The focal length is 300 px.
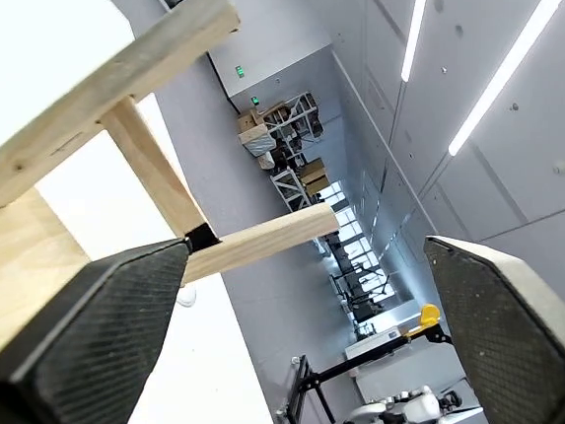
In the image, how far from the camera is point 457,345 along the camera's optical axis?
3.03 inches

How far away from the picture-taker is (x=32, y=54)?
38.6cm

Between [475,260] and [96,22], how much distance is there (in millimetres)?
765

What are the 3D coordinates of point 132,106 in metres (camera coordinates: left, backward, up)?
(0.092, -0.195, 0.064)

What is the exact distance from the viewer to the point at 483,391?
65 millimetres

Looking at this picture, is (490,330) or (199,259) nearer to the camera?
(490,330)

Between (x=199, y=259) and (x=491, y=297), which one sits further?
(x=199, y=259)

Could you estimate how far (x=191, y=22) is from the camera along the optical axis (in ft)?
0.591

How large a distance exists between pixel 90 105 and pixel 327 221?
6.66 inches

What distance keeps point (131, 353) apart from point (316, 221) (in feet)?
0.566

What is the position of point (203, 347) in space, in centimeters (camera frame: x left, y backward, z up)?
(10.7, -40.5, -18.5)

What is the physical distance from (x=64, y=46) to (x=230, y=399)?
0.553 meters

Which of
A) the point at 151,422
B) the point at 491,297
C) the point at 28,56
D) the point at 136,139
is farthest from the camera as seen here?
the point at 28,56

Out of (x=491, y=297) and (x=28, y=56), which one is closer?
(x=491, y=297)

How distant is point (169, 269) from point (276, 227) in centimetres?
14.5

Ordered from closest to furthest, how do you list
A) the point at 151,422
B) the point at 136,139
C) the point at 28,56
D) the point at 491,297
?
the point at 491,297 → the point at 136,139 → the point at 151,422 → the point at 28,56

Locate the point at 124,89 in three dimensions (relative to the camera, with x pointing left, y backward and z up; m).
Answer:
(0.092, -0.188, 0.072)

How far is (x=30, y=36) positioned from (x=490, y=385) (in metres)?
0.553

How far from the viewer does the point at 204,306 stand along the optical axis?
461 millimetres

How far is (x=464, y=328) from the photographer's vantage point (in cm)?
7.3

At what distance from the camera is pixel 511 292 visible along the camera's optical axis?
0.186ft

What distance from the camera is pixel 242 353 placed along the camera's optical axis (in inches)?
19.56

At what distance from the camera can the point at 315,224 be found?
0.228 metres
